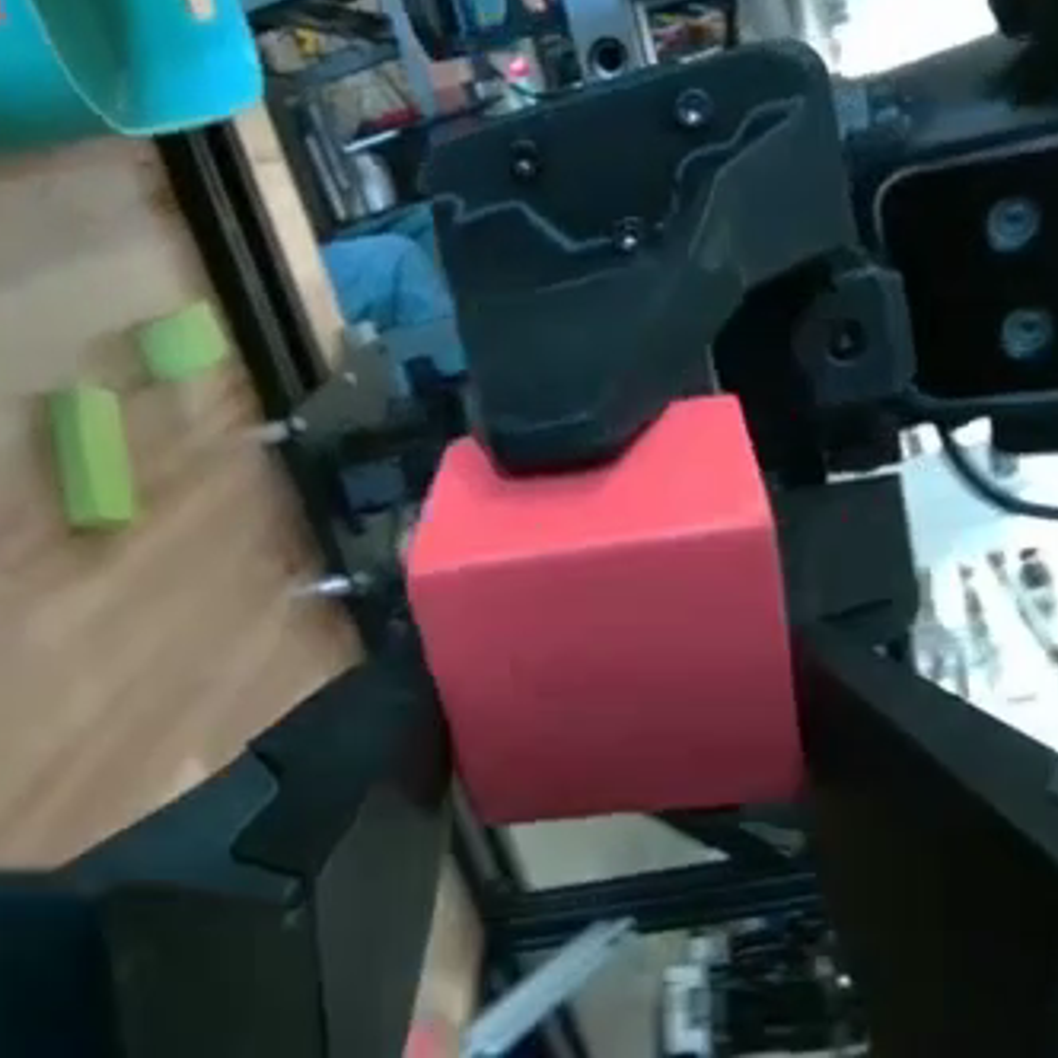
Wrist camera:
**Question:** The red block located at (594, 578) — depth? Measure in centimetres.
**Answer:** I'd say 9.1 centimetres.

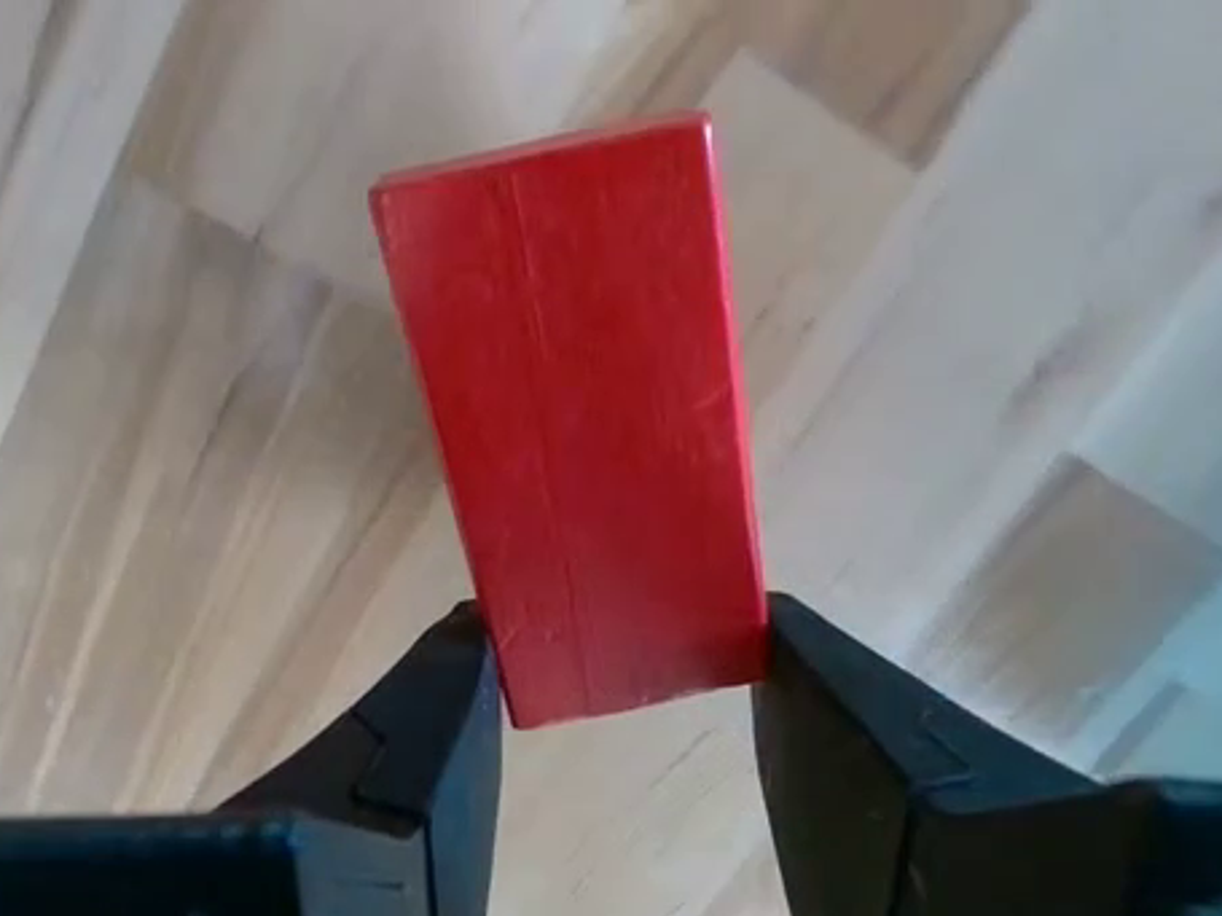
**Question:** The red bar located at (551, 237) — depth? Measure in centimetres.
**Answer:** I'd say 8.0 centimetres.

